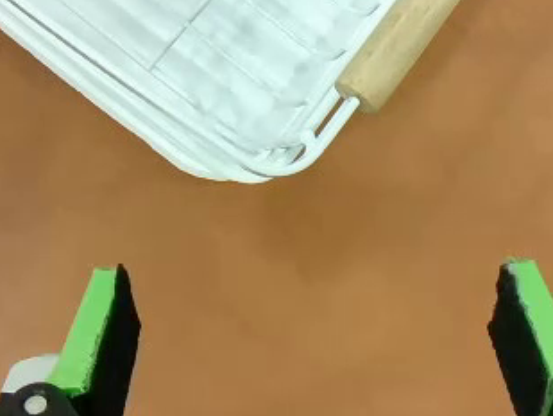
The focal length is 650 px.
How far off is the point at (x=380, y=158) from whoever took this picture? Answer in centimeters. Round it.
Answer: 30 centimeters
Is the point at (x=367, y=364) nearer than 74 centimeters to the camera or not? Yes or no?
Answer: yes
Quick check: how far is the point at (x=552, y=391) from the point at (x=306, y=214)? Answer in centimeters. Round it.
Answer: 20 centimeters
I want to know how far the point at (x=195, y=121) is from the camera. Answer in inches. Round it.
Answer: 11 inches
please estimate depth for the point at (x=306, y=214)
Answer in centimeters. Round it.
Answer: 30 centimeters
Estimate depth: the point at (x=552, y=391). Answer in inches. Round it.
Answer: 4 inches
